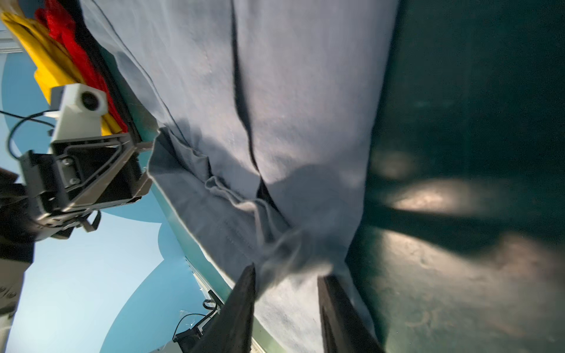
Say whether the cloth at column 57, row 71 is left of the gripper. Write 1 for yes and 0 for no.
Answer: 1
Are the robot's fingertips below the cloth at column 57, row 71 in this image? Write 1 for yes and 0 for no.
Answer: 1
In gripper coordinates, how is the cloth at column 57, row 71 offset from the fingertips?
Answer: left 13.4 inches, up 2.9 inches, forward 10.7 inches
